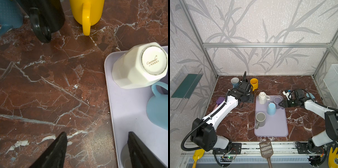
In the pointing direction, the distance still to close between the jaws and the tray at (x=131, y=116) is 5.1 inches.
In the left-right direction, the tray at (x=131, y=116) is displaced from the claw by 3.7 inches right.
